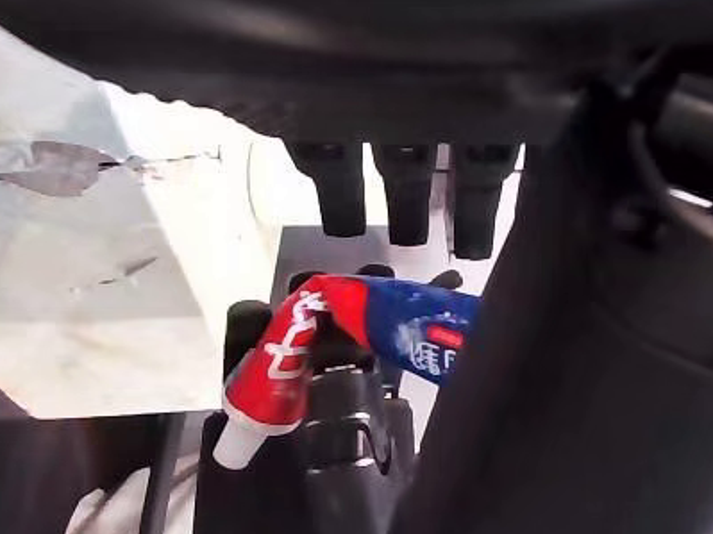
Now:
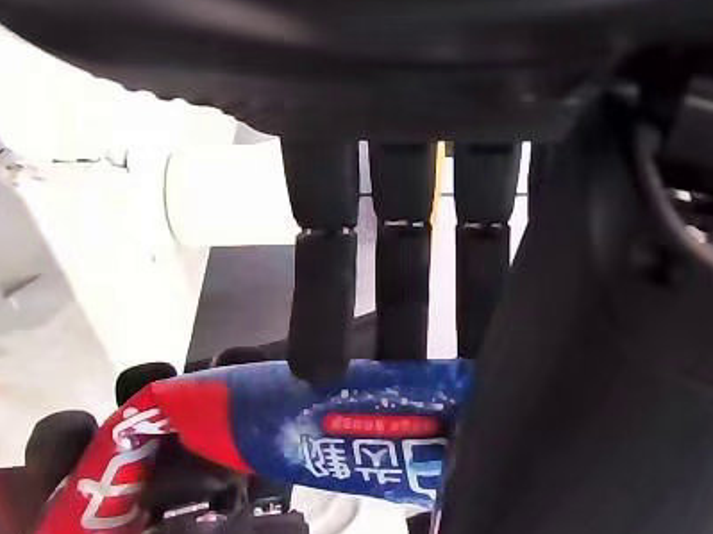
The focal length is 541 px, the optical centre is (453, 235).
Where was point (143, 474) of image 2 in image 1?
moved
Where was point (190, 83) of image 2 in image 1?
on the gripper
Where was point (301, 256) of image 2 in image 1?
moved
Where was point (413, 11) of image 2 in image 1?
on the gripper
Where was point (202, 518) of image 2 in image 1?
moved
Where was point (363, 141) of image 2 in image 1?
on the gripper
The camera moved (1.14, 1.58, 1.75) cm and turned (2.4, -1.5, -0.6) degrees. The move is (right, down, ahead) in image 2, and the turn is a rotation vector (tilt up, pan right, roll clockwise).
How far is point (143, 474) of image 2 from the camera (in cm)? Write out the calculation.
Match in image 1: it moved, so can't triangulate
Depth ≈ 5.9 cm
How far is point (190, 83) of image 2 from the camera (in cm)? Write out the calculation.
Match in image 1: it moves with the camera, so can't triangulate
Depth ≈ 5.0 cm
